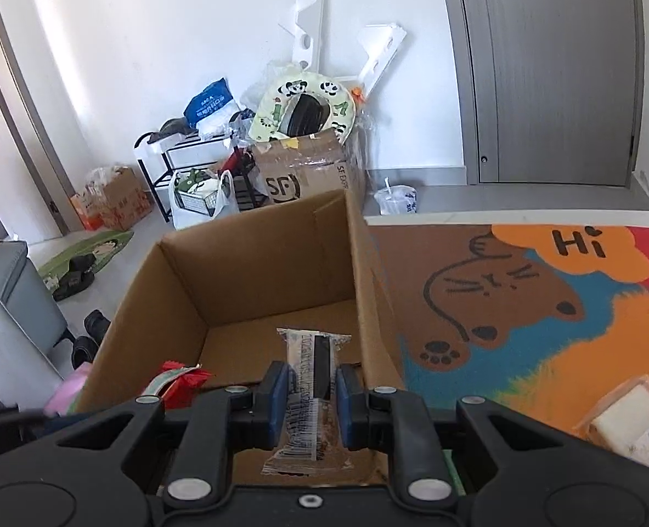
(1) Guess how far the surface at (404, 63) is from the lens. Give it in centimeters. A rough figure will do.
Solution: 154
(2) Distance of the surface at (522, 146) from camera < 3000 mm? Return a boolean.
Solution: True
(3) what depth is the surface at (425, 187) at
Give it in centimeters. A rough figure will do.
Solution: 187
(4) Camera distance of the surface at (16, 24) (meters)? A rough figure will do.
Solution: 1.64
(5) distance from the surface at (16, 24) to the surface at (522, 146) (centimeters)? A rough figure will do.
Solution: 289
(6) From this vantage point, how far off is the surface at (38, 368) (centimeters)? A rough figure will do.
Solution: 65
